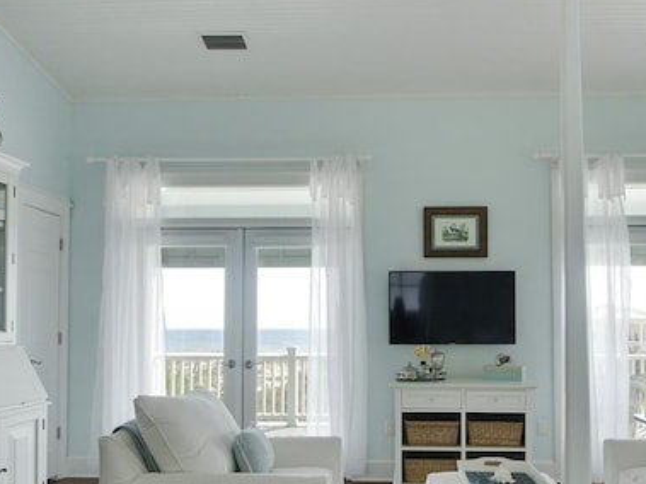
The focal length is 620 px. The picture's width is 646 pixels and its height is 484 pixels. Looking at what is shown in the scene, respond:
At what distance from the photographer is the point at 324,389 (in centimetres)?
448

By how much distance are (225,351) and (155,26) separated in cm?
231

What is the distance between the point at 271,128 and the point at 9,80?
5.78 ft

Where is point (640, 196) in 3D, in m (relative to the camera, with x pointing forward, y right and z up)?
(4.73, 2.46, 0.35)

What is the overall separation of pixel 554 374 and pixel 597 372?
1.00 ft

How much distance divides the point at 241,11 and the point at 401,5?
96 centimetres

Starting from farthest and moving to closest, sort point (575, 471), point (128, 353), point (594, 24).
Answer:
point (128, 353) → point (594, 24) → point (575, 471)

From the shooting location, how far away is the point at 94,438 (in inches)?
184

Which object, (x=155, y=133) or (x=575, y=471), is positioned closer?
(x=575, y=471)

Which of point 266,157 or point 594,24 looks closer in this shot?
point 594,24

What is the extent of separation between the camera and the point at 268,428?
4.72m

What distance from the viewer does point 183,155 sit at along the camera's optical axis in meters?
4.93

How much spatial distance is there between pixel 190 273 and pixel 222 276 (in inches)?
9.9

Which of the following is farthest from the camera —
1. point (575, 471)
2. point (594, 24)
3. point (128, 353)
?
point (128, 353)

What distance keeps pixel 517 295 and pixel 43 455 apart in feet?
11.0

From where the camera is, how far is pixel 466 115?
4.77m

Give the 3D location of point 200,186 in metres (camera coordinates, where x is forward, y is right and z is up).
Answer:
(4.89, -0.93, 0.41)

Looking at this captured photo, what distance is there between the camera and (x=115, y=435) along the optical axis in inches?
95.6

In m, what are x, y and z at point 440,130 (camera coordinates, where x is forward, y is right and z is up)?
(4.78, 0.90, 0.84)

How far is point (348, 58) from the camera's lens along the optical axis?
173 inches

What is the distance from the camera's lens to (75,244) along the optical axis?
493 cm

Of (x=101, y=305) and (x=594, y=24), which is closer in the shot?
(x=594, y=24)

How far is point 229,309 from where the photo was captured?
4.81 meters
